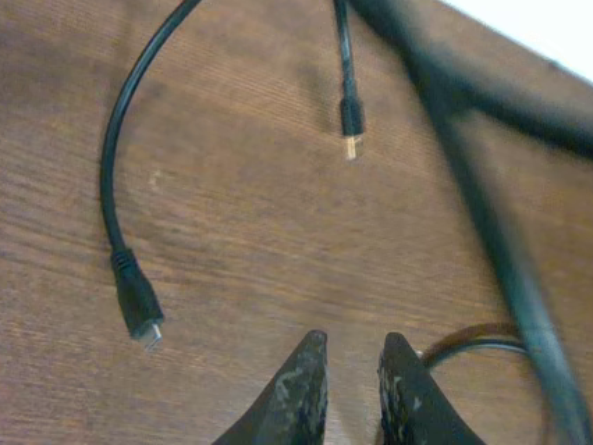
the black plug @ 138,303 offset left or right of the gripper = 0.103 metres to the left.
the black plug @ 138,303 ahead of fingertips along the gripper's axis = 0.093 metres.
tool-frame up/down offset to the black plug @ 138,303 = 0.064 metres down.
